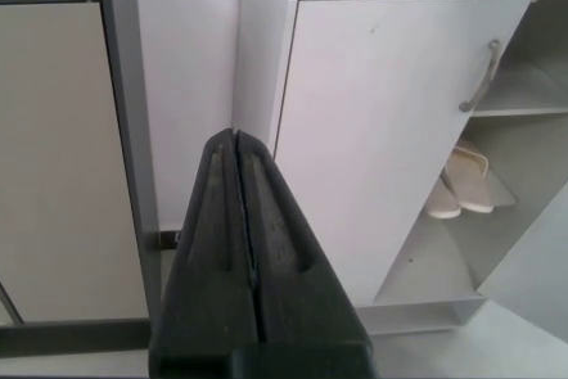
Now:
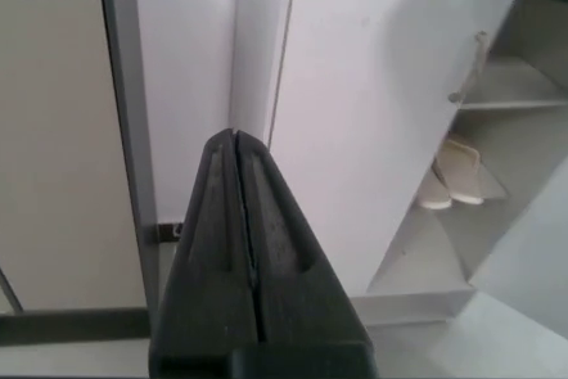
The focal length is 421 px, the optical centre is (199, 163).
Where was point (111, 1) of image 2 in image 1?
[110, 10]
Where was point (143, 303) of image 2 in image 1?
[145, 314]
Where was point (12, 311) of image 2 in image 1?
[11, 323]
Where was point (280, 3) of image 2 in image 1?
[286, 10]
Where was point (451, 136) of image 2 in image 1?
[460, 144]
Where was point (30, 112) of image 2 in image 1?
[28, 124]
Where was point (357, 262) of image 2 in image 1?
[365, 272]
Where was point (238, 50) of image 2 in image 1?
[241, 56]
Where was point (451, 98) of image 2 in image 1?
[462, 107]
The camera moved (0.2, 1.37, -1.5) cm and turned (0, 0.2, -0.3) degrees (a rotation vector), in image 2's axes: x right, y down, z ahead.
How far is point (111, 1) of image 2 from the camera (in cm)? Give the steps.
In image 1: (110, 10)
Lens distortion: small
With the camera's turn undone = (110, 10) rotated by (0, -0.2, 0.3) degrees = (109, 9)
Disparity in y = 9 - 1 = 8 px, too small to triangulate
Depth by eye ≈ 40.0 cm
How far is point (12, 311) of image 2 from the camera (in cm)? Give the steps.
In image 1: (11, 323)
Lens distortion: small
With the camera's turn undone = (11, 323) rotated by (0, -0.2, 0.3) degrees = (8, 322)
Disparity in y = 322 - 311 = 11 px
Pixels from centre = 322 - 163 = 159 px
Depth = (focal length · move down - pixels from centre · move ahead) / disparity = (421 · 1.37 - 159 · (-1.5)) / 11 = (576.77 - (-238.5)) / 11 = 815.27 / 11 = 74.1 cm
